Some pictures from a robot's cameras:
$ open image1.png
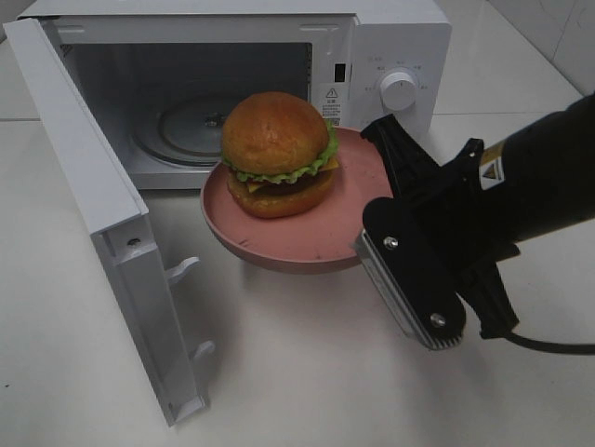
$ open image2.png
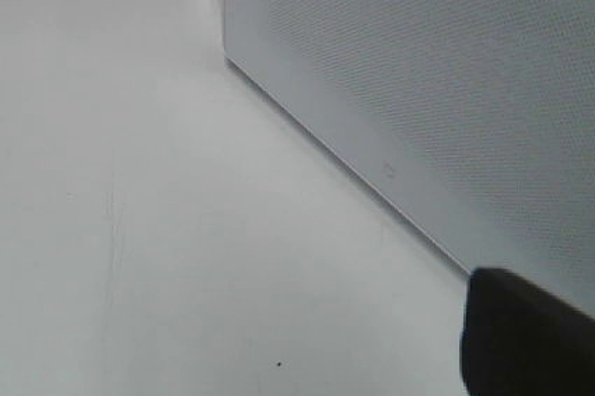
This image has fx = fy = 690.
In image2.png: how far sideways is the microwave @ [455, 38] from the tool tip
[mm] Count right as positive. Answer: 129
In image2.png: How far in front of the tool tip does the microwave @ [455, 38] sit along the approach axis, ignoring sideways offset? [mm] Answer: 235
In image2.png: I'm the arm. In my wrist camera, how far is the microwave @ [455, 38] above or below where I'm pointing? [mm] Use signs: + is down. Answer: -8
